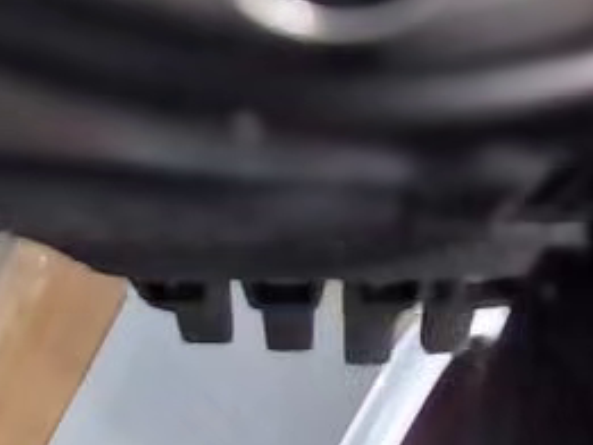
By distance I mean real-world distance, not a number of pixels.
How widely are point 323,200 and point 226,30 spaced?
1.4 centimetres

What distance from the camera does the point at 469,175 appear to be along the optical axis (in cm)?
5.4

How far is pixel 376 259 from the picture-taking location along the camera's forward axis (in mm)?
69

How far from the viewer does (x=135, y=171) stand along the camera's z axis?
56 mm

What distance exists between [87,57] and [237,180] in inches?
0.52

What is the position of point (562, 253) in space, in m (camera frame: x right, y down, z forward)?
(0.023, 0.003, 0.059)

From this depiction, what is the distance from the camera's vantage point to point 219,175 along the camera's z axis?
5.6 centimetres

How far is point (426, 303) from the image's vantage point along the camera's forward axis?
10.1cm

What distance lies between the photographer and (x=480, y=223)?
0.191 feet

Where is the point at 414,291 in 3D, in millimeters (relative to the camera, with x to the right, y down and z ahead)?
(17, 10, 98)

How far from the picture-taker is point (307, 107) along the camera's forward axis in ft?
0.172

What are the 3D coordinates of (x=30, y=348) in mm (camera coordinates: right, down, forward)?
(-268, 128, 694)

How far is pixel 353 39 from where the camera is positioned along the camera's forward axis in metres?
0.051

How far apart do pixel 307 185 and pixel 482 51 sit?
16 mm

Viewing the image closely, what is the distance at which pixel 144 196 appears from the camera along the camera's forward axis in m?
0.058

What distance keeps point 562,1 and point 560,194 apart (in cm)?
1.4
